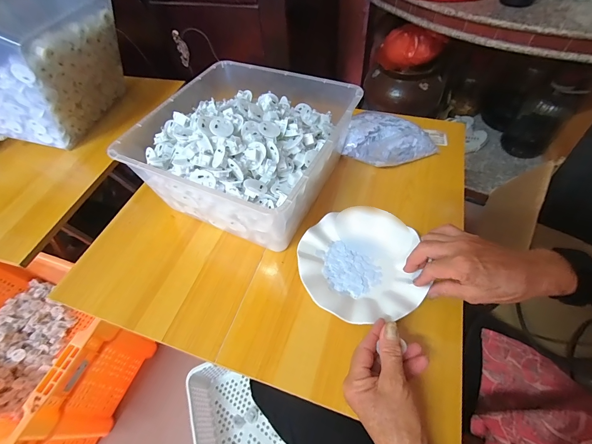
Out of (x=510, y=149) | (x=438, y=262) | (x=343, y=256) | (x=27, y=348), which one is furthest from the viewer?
(x=510, y=149)

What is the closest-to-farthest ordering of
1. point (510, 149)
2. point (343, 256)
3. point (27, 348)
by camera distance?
point (343, 256) < point (27, 348) < point (510, 149)

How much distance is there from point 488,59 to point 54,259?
1526 mm

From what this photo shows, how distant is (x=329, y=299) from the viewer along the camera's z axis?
404mm

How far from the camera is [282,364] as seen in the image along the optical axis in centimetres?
37.0

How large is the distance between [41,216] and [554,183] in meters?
1.018

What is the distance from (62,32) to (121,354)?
0.731m

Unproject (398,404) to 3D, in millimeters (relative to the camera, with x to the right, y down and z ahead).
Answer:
(97, 172, 275)

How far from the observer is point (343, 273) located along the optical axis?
0.432 metres

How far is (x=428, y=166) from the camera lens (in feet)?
1.858

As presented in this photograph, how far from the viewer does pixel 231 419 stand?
0.763 meters

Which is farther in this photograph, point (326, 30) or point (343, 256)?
point (326, 30)

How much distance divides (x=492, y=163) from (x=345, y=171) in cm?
90.0

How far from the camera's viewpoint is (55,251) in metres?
1.048

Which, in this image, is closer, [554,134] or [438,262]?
[438,262]

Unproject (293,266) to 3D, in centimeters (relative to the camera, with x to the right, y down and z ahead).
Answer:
(-0.5, 6.9, 45.8)

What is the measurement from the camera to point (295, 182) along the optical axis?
398 millimetres

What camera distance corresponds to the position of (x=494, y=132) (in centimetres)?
125.1

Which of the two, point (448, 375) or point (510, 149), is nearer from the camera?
point (448, 375)

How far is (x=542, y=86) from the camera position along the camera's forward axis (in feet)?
3.610

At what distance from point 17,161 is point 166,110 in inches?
19.34

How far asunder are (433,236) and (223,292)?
307 mm

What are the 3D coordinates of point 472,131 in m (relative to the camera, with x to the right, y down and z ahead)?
(0.711, -0.367, 1.178)
